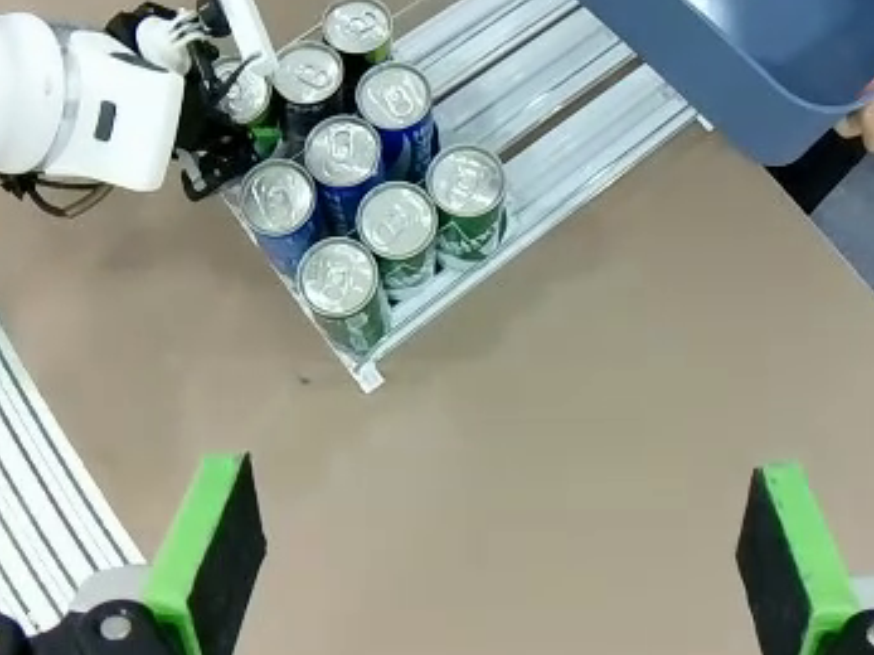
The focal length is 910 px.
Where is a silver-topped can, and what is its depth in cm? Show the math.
Pixel: (399, 212)
Endpoints: (374, 251), (436, 218)
Apparent size = sqrt((436 - 374)^2 + (251 - 218)^2) = 70 px
True size ≈ 4.5 cm
Depth = focal length * true size / apparent size = 910 * 4.5 / 70 = 58.5 cm
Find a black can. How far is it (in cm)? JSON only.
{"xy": [311, 79], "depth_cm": 62.5}
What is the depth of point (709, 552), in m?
0.651
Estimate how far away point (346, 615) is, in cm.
63.0
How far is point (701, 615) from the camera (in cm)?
63.5
